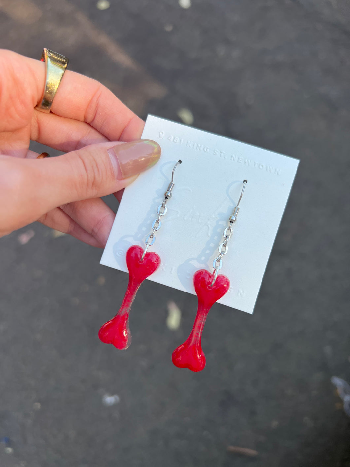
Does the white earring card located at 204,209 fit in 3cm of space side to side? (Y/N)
N
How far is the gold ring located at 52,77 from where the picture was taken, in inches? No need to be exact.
The gold ring located at 52,77 sits about 7in away.
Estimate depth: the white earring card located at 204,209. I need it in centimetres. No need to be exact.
17cm.
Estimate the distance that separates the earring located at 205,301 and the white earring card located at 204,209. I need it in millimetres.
Around 34mm, point to point.
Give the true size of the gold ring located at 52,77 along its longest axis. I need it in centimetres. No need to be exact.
2cm, roughly.
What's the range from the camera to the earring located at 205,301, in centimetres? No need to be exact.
Roughly 17cm from the viewpoint.
